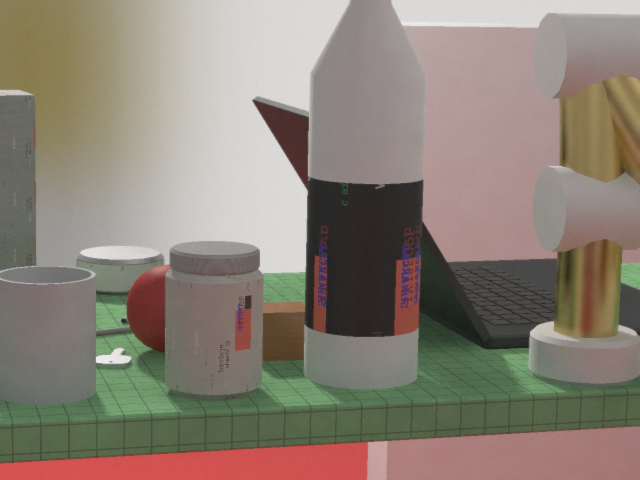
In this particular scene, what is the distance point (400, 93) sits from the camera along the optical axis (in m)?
1.167

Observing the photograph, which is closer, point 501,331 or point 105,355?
point 105,355

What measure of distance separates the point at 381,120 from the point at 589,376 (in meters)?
0.253

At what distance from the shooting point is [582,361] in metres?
1.213

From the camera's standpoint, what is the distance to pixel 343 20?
3.888ft

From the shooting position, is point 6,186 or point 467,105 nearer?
point 6,186

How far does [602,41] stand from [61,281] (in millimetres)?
442

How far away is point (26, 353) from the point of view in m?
1.129

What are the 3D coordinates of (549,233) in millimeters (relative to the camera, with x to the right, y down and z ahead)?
(176, -5, 1228)

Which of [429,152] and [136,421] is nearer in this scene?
[136,421]

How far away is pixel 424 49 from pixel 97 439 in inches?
88.39

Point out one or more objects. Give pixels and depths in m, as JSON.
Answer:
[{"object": "jar", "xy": [214, 320], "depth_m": 1.140}, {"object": "block", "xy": [283, 331], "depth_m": 1.277}]

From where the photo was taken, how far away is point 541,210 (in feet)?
4.075

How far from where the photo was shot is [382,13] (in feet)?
3.864

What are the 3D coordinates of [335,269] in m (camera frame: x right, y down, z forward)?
(0.012, 0.022, 1.188)

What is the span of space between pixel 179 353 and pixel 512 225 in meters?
2.284

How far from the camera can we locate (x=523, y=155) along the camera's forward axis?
335.7 cm

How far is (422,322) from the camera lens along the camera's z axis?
1435 mm
